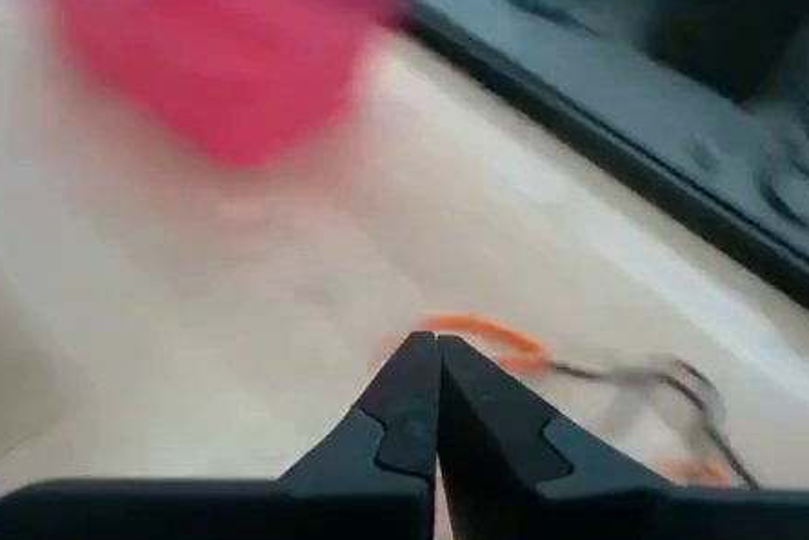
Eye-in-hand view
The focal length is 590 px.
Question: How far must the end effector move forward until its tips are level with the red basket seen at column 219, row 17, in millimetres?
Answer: 335 millimetres

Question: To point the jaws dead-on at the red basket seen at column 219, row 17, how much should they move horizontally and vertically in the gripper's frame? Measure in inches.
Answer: 4.9 inches left, 2.6 inches up

